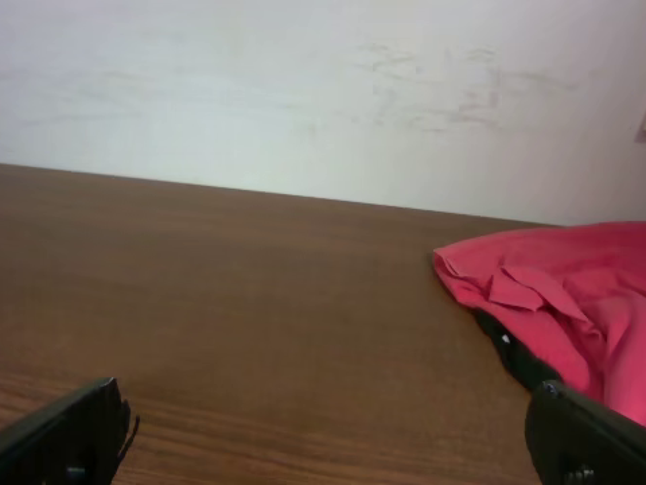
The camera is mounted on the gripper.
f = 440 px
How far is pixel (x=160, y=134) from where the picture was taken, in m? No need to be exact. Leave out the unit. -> 0.62
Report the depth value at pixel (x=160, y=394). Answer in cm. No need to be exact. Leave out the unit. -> 31
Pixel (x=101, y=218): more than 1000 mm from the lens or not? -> No
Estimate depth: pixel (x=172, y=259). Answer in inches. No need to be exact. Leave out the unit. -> 18
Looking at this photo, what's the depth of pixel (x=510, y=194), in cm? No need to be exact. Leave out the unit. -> 60
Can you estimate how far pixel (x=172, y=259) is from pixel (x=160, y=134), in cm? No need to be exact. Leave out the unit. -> 24
